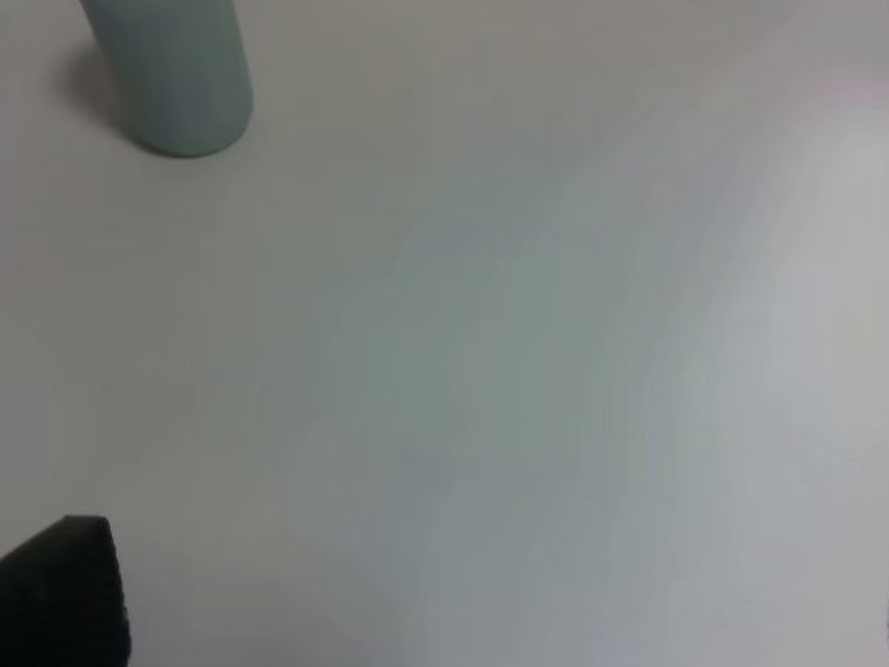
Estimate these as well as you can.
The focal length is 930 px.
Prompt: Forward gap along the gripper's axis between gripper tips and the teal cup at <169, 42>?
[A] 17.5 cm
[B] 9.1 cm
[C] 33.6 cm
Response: [C] 33.6 cm

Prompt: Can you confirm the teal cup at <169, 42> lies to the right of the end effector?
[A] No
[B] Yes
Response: [A] No

